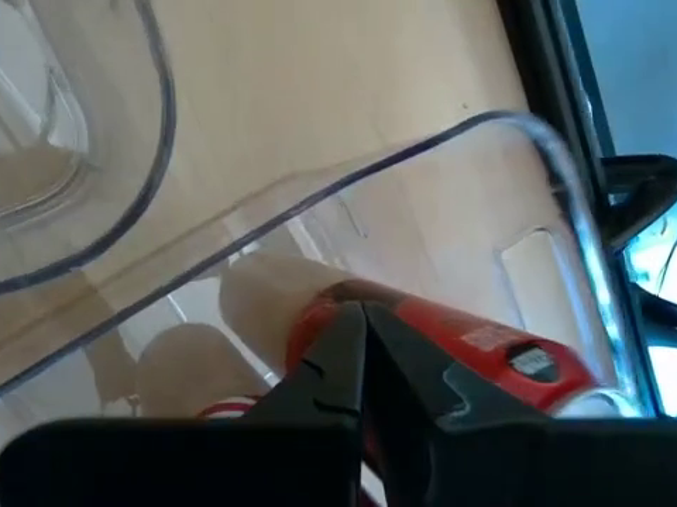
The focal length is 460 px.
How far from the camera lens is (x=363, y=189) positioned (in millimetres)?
220

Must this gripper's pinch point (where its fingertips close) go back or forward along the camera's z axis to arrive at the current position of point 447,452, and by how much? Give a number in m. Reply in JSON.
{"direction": "back", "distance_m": 0.051}

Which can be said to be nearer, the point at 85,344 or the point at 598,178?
the point at 85,344

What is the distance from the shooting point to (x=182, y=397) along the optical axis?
0.623 ft

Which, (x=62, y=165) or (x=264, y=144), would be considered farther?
(x=264, y=144)

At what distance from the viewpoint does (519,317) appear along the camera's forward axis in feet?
0.93

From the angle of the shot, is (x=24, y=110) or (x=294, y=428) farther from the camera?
(x=24, y=110)

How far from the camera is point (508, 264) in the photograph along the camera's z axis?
10.73 inches

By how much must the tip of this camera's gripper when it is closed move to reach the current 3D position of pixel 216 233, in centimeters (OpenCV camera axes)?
(-5.7, -2.7, 7.9)

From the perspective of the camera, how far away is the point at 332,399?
0.06 m

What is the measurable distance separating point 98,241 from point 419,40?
0.17 m

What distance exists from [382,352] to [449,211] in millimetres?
173

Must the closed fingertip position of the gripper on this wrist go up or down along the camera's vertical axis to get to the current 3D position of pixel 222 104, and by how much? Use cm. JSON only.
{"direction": "up", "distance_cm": 7.9}

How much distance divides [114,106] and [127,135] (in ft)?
0.04

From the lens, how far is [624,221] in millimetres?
281

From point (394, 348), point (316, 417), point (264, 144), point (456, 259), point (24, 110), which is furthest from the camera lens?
point (456, 259)

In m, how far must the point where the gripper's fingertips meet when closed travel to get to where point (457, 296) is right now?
0.16

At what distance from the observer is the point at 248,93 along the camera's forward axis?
0.619 ft

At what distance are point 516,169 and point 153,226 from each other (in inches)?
7.87

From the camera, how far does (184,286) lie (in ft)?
0.61

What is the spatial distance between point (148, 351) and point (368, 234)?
11.2 cm

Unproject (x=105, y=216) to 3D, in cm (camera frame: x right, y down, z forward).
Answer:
(-8.8, -1.4, 16.8)

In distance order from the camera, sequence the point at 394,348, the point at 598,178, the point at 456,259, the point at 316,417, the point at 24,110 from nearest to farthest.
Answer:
the point at 316,417 → the point at 394,348 → the point at 24,110 → the point at 456,259 → the point at 598,178

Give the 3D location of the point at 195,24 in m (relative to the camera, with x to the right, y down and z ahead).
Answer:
(-0.056, -0.089, 0.175)

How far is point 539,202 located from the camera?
27.9 cm

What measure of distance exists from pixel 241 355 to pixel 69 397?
6.8 cm

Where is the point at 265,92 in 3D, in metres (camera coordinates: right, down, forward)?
(-0.031, -0.068, 0.192)
